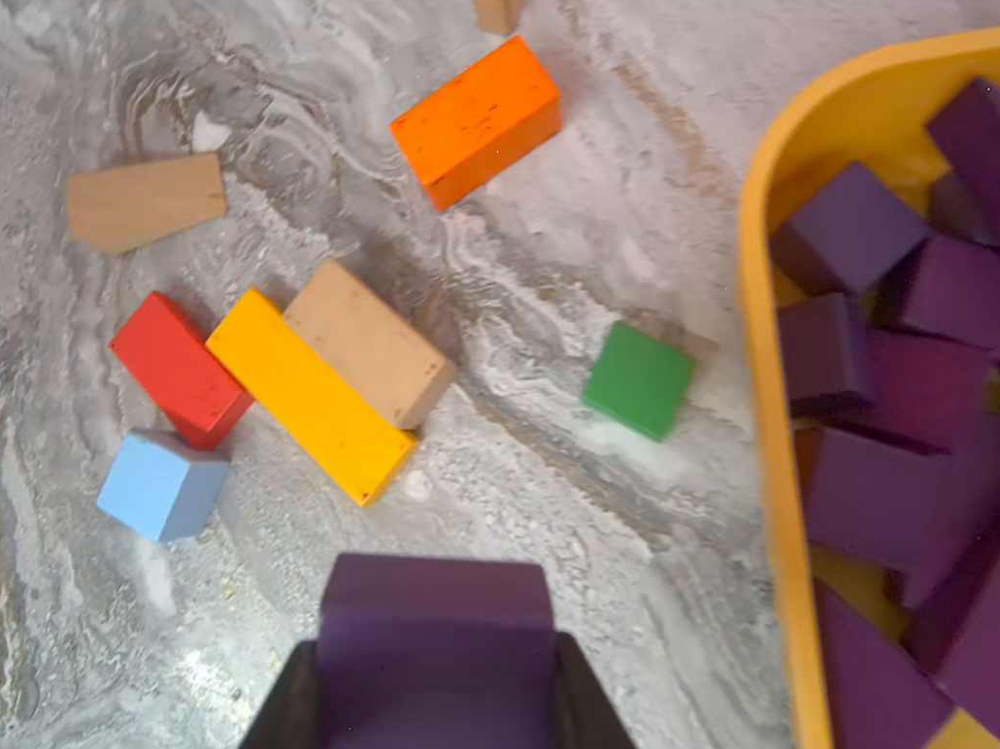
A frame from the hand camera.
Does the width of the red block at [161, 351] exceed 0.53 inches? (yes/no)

Yes

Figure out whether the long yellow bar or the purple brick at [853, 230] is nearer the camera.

The purple brick

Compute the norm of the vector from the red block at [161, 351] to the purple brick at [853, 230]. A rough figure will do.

Around 10 inches

